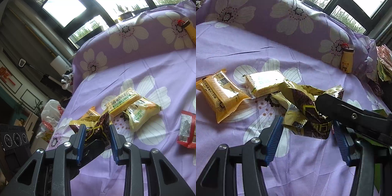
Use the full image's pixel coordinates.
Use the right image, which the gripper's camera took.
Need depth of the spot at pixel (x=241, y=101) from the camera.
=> around 19.4 centimetres
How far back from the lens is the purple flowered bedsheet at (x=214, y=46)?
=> around 24.3 centimetres
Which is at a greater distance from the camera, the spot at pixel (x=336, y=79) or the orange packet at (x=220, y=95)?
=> the spot at pixel (x=336, y=79)
